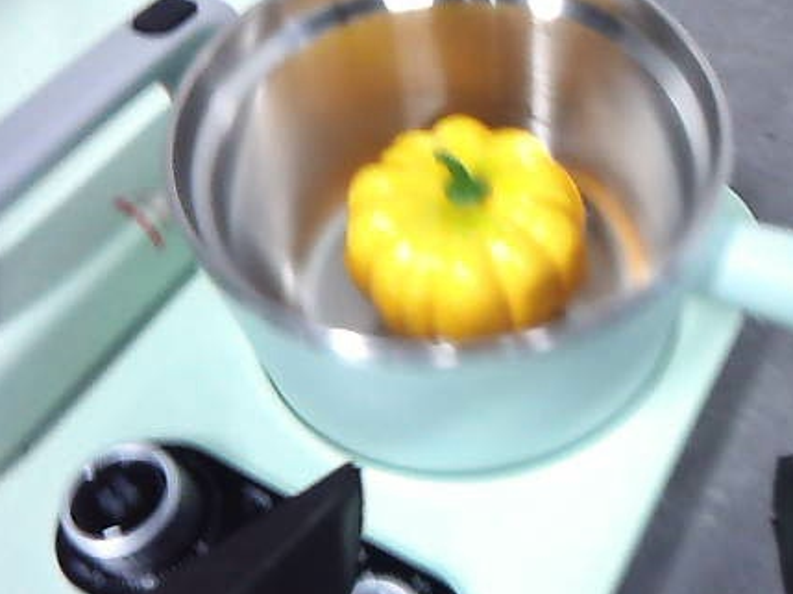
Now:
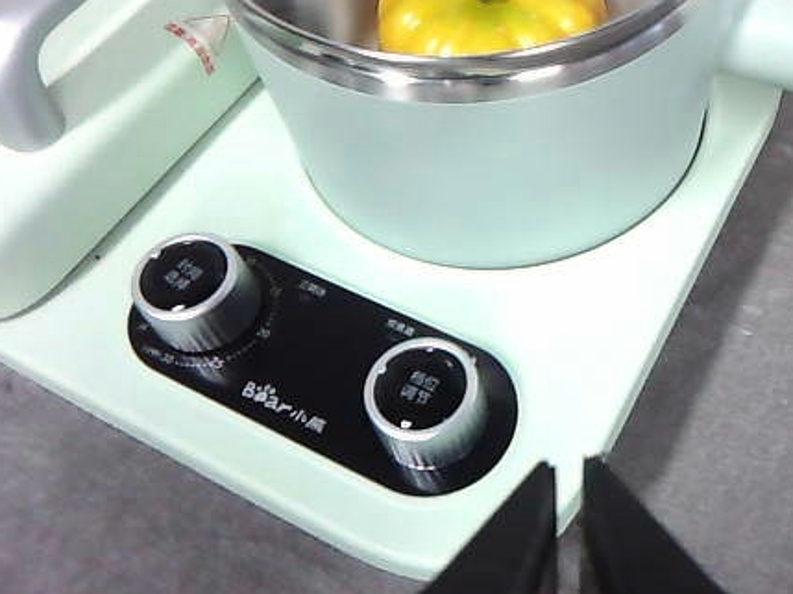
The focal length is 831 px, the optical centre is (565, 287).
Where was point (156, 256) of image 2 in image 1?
[88, 474]
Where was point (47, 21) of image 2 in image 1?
out of view
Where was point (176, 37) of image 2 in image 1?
[124, 215]
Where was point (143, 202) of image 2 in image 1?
[80, 383]
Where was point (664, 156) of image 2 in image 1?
[635, 374]
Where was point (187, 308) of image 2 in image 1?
[121, 531]
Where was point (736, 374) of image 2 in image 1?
[698, 570]
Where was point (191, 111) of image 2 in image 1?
[138, 286]
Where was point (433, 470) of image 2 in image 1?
out of view
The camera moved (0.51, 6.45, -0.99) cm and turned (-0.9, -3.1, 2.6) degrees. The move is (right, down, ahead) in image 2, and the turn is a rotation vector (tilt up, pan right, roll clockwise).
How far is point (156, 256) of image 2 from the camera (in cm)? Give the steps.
In image 1: (88, 474)
Lens distortion: small
Corrected for the turn = (88, 474) rotated by (0.9, 3.1, -2.6) degrees = (156, 475)
Disparity in y = 475 - 256 = 219 px
Pixels from centre = 475 - 287 = 188 px
Depth = (focal length * move down - pixels from centre * move ahead) / disparity = (831 * 6.45 - 188 * (-0.99)) / 219 = (5359.95 - (-186.12)) / 219 = 5546.07 / 219 = 25.3 cm
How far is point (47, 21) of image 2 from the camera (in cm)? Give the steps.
In image 1: out of view, so can't triangulate
Estimated depth ≈ 25.2 cm
